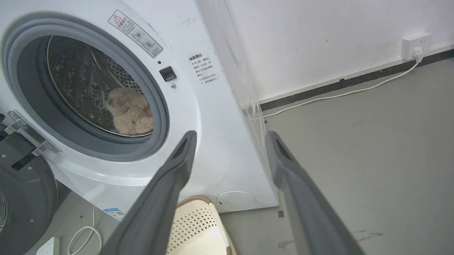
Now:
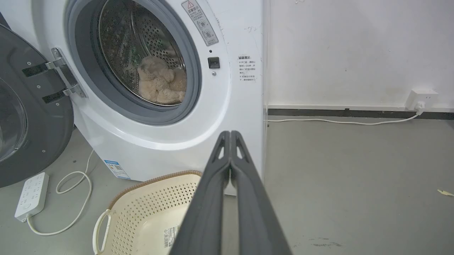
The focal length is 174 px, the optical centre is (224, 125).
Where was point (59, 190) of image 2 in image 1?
[70, 251]
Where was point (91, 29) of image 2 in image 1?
[42, 80]
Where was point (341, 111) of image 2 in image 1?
[337, 83]
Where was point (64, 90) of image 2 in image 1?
[33, 151]
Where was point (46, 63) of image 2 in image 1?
[5, 129]
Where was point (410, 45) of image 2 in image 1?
out of view
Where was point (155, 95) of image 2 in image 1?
[133, 127]
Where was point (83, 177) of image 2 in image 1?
[92, 231]
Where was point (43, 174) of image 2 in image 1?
[52, 239]
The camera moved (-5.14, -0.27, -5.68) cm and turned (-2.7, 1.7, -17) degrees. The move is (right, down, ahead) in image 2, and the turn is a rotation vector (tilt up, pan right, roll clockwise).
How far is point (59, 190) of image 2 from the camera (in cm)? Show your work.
In image 1: (70, 251)
Lens distortion: too large to triangulate
Estimated depth ≈ 75.5 cm
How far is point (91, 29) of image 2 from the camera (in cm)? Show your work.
In image 1: (42, 80)
Lens distortion: too large to triangulate
Estimated depth ≈ 42.7 cm
